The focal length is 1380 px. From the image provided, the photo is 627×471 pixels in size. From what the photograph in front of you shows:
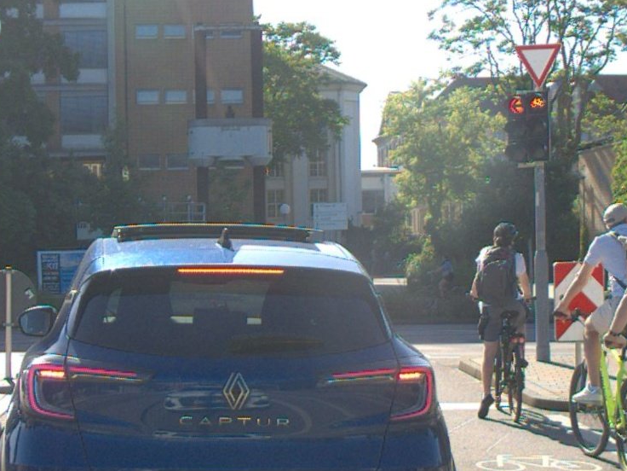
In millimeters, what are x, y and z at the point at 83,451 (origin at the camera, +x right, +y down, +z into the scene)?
(-802, 719, 4763)

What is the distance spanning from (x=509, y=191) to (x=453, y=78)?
3219cm

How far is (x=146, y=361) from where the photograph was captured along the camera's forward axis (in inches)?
193

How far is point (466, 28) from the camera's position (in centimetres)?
7097

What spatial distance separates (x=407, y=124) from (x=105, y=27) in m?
18.3

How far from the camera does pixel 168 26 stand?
261 feet

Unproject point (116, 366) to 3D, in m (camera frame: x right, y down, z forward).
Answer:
(-0.70, 0.44, 4.85)

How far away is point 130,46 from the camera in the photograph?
7902 cm

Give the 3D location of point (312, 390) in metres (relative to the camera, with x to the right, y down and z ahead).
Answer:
(-0.01, 0.52, 4.88)

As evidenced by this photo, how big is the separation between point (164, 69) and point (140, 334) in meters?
75.3

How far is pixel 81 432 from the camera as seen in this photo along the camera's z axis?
4823mm

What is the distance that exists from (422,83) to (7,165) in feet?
89.5

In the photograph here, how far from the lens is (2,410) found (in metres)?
11.8

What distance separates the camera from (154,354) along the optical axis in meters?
4.84

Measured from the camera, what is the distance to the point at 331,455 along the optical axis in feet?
16.0

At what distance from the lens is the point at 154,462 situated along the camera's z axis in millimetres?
4819

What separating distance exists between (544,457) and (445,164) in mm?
66851

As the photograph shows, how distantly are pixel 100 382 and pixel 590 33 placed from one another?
64.3 m
